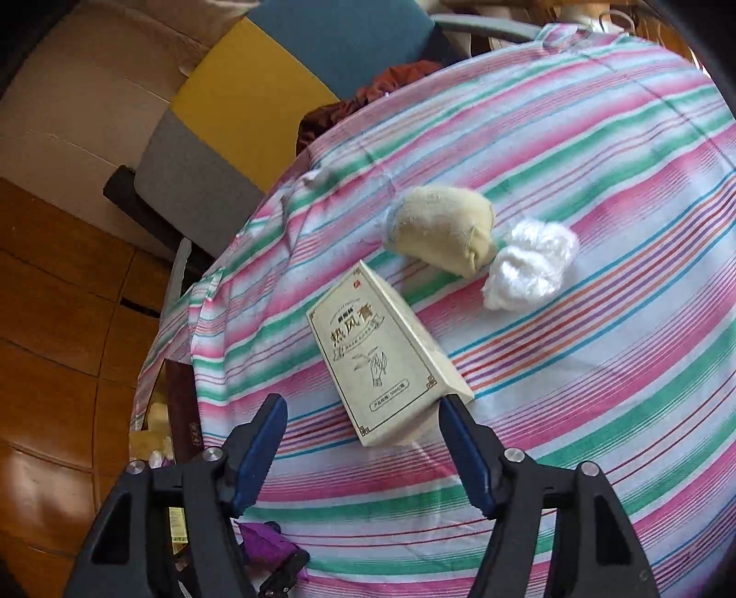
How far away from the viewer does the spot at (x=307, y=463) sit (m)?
Its depth is about 0.208 metres.

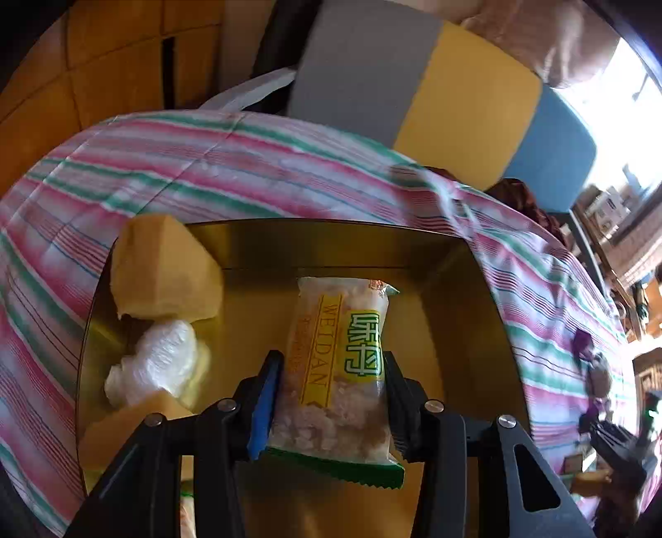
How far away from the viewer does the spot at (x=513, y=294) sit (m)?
Its depth is about 0.249 metres.

